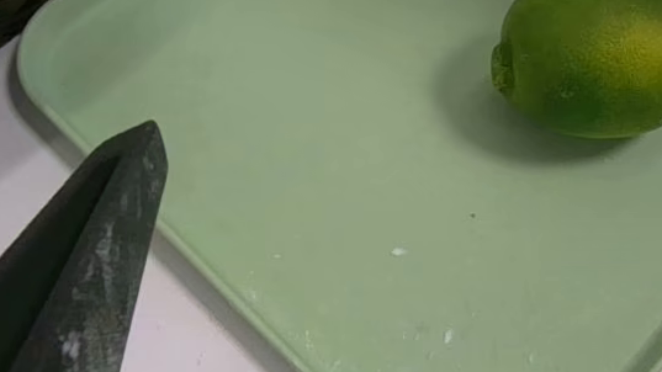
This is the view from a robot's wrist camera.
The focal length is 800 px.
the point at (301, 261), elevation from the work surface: 0 inches
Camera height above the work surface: 11 inches
